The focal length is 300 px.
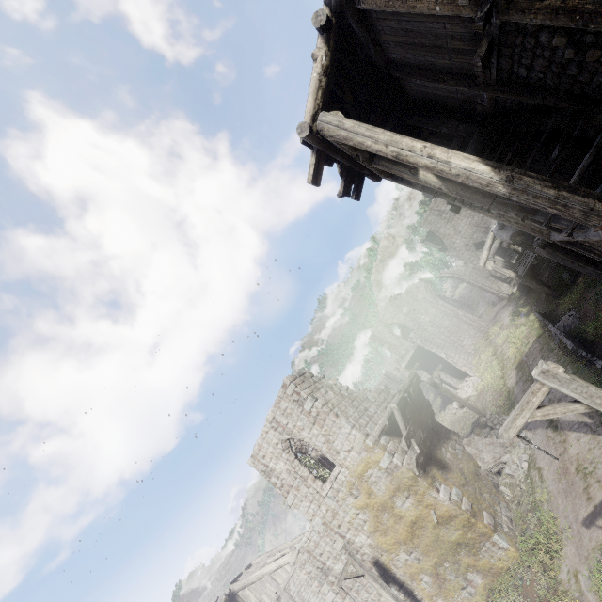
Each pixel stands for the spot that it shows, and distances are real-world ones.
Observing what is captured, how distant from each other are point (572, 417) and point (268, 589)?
916 inches

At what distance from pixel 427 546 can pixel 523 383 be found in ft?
36.0

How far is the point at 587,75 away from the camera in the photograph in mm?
4977

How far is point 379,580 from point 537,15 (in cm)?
1723

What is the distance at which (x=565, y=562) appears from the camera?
29.3ft

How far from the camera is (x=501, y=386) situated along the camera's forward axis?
20.9m

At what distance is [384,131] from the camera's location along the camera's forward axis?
552 centimetres

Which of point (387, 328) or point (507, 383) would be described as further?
point (387, 328)

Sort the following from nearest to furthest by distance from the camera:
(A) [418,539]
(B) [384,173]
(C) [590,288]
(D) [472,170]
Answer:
1. (D) [472,170]
2. (B) [384,173]
3. (A) [418,539]
4. (C) [590,288]

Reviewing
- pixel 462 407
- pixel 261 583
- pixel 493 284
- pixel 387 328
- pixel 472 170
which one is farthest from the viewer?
pixel 387 328

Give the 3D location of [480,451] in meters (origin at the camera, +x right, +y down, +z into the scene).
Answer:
(9.37, 7.84, 15.73)

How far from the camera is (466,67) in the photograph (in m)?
6.18

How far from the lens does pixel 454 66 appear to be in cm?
631

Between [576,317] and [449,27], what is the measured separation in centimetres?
1707

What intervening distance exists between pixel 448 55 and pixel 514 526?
16.4 meters

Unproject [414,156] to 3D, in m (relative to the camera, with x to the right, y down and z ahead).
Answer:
(1.98, -2.52, 5.26)

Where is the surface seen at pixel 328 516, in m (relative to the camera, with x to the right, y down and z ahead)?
(1.37, 10.70, 14.91)

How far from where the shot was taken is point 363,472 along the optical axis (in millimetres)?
13781

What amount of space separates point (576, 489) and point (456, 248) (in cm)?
2633

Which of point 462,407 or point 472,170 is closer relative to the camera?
point 472,170

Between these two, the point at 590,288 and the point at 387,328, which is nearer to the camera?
the point at 590,288

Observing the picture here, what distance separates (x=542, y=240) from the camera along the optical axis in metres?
8.38

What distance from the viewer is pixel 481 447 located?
1588cm
